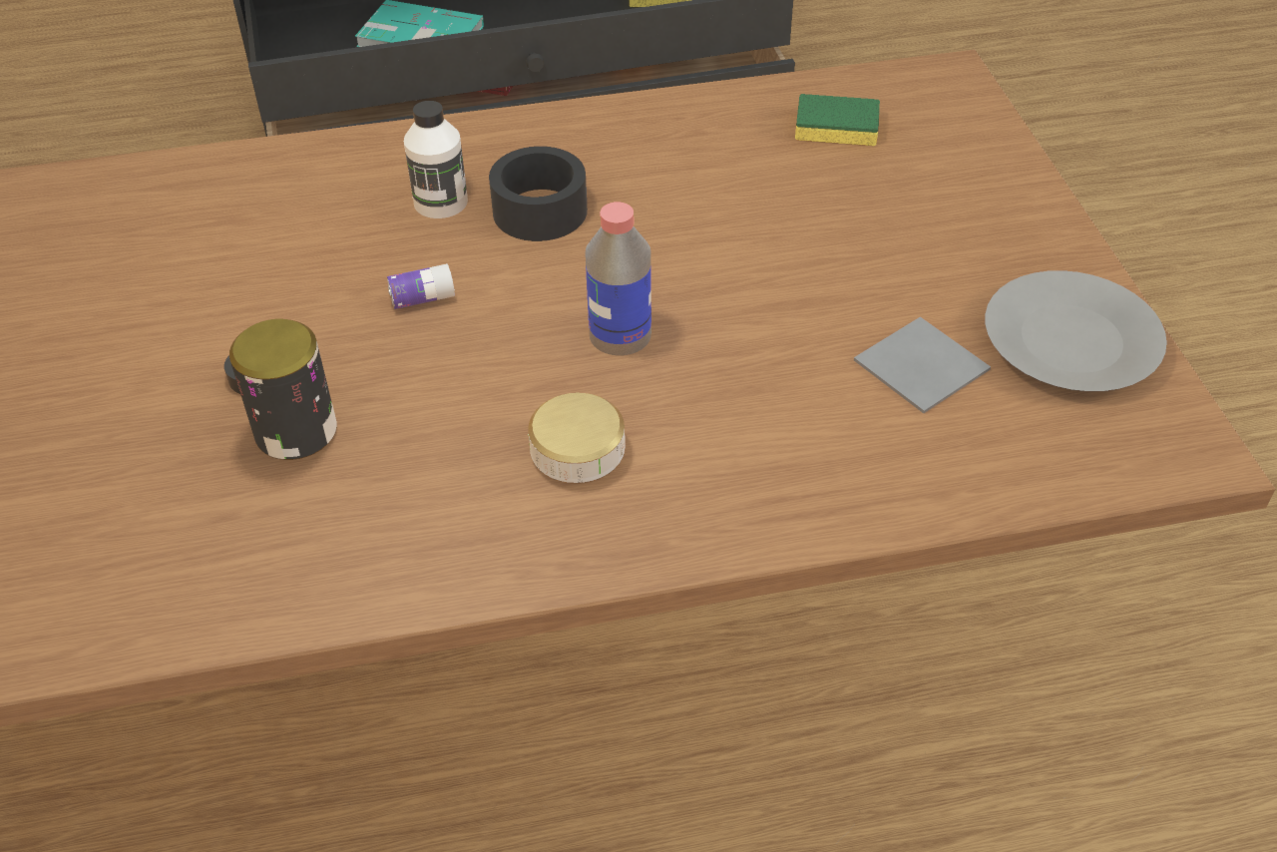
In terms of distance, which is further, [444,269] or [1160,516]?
[444,269]

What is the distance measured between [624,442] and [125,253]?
0.60m

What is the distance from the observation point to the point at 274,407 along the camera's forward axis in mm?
1189

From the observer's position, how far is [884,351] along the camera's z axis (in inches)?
52.17

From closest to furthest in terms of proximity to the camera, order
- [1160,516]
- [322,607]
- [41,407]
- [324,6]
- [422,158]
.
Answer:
[322,607], [1160,516], [41,407], [422,158], [324,6]

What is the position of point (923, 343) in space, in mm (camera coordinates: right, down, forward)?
(273, -79, 1332)

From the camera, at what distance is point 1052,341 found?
1332 millimetres

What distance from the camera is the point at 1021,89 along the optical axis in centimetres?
273.4

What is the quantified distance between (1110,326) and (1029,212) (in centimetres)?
18.9

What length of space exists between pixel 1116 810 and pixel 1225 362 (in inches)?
33.45

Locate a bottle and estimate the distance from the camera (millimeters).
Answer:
(435, 163), 1427 millimeters

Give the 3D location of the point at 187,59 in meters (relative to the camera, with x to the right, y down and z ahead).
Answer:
(-0.924, -0.750, 2.839)

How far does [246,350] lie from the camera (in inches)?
46.49

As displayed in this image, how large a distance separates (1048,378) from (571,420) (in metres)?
0.44

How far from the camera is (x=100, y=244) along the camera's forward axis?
57.23 inches

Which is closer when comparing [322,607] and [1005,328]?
[322,607]

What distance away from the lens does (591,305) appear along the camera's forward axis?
4.280 ft

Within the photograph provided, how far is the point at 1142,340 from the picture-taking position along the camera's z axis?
52.02 inches
